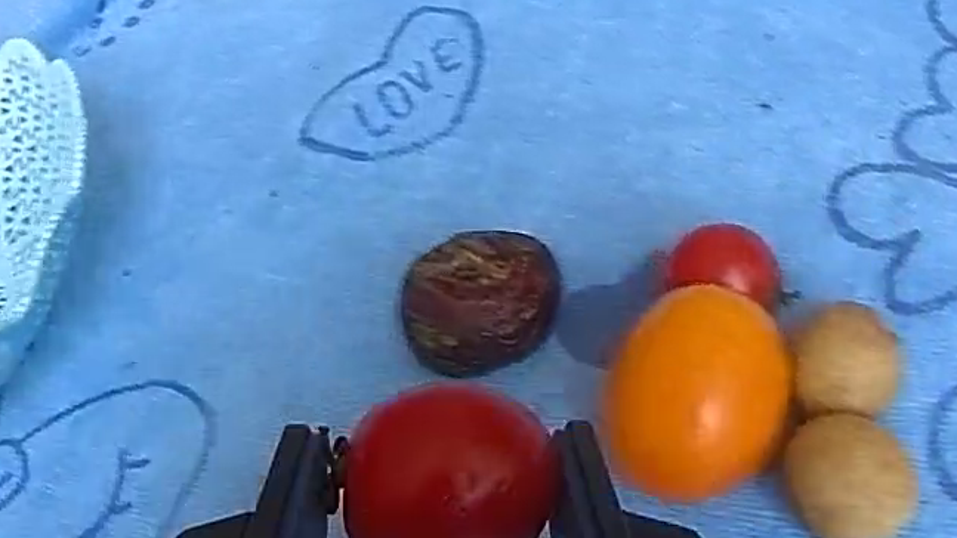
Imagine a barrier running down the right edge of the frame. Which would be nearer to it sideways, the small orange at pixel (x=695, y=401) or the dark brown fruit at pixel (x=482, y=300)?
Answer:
the small orange
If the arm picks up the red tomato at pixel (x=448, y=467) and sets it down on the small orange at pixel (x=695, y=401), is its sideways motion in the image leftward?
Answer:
no
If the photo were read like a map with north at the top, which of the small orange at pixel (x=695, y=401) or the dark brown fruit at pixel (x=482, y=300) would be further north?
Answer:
the dark brown fruit
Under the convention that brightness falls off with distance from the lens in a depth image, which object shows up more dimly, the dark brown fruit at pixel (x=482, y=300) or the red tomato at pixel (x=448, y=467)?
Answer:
the dark brown fruit
